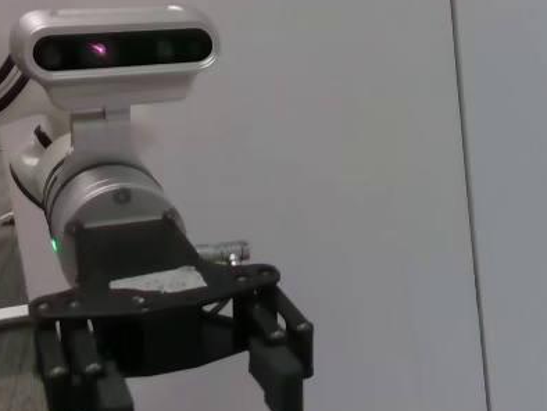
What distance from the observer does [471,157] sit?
2.511ft

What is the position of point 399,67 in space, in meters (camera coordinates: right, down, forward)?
(0.110, -0.122, 0.730)

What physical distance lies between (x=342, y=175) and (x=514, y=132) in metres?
0.17

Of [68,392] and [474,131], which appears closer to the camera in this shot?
[68,392]

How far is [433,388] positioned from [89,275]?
0.51 m

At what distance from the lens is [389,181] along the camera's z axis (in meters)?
0.76

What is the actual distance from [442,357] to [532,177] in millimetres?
194

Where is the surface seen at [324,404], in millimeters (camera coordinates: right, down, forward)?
(48, 186, 796)

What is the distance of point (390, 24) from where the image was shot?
71.8 centimetres

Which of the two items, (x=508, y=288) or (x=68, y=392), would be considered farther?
(x=508, y=288)

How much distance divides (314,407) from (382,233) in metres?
0.17

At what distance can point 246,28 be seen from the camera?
27.42 inches

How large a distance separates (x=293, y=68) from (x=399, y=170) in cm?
13.5

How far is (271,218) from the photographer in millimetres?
743

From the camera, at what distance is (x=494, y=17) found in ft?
2.41

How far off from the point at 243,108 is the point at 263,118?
19 mm

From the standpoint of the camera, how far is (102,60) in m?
0.40

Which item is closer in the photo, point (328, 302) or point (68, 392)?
point (68, 392)

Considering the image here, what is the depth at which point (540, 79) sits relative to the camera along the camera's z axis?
758 mm

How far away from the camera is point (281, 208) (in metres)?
0.74

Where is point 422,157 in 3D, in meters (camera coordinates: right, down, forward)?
(0.136, -0.043, 0.756)
